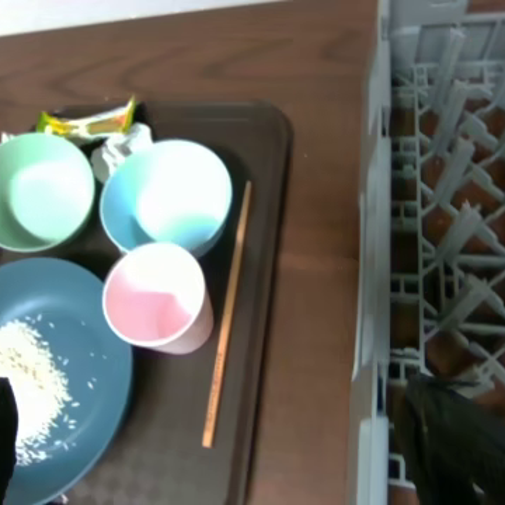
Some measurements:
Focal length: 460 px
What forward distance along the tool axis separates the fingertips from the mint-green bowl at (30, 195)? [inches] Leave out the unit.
15
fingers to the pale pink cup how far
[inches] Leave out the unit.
12
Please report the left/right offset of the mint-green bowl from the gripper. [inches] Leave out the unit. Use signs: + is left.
7
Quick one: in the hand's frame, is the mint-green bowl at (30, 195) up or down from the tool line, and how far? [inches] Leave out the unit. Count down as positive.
3
